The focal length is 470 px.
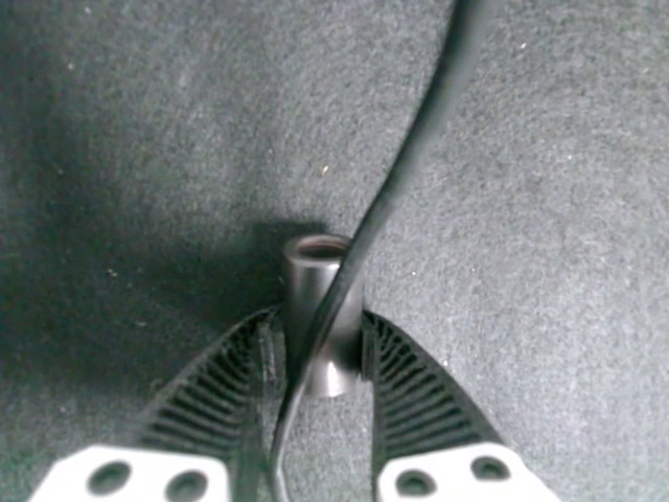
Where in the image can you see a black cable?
(418, 137)

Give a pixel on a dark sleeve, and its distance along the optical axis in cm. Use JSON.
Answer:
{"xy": [305, 280], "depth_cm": 10.6}

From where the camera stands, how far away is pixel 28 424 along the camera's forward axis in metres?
0.123

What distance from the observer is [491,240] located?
4.94 inches

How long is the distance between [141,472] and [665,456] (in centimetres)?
14.7

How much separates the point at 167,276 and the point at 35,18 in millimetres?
68

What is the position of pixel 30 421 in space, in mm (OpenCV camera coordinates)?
(-77, 46, 123)

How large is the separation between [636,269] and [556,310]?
0.024m

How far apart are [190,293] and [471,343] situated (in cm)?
7.6

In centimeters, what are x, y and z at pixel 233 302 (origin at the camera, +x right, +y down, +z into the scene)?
(-2.5, 1.5, 12.3)

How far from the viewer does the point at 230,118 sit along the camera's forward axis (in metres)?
0.117

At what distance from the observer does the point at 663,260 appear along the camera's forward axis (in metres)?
0.130

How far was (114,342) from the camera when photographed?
12.2 cm

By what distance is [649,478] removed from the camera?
13.9cm

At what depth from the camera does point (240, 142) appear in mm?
118

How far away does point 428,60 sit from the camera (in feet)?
0.388
